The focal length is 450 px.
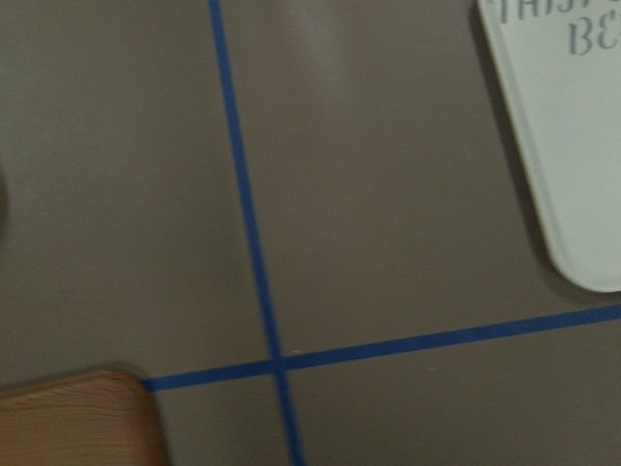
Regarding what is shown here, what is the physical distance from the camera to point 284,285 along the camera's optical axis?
0.347m

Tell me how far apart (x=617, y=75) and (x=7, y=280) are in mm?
512

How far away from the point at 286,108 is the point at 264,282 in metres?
0.143

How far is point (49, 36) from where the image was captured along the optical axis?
0.399 metres

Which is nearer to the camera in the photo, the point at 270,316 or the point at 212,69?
the point at 270,316

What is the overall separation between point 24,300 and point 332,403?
260mm

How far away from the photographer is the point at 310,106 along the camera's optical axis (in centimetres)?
36.7

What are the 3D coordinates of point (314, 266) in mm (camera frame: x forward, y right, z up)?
(348, 3, -24)

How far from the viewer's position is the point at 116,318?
35.6cm

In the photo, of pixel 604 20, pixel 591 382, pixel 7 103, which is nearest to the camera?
pixel 591 382

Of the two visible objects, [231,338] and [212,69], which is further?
[212,69]

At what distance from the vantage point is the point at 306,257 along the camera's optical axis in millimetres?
349

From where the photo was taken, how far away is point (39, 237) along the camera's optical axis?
1.222 feet

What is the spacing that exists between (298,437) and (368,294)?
116mm

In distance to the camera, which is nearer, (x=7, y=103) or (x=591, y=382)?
(x=591, y=382)

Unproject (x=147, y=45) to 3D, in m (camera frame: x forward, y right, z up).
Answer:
(0.389, -0.141, 0.164)

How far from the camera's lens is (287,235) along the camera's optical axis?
13.90 inches

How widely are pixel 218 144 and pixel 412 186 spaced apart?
0.160 meters

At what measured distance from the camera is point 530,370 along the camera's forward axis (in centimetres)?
32.2

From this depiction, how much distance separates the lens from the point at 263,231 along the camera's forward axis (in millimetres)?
355

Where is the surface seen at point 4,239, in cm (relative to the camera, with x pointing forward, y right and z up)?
(37.5, -25.6, -0.3)

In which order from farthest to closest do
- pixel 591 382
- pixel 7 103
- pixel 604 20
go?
pixel 7 103, pixel 604 20, pixel 591 382

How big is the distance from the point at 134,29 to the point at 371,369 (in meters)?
0.346
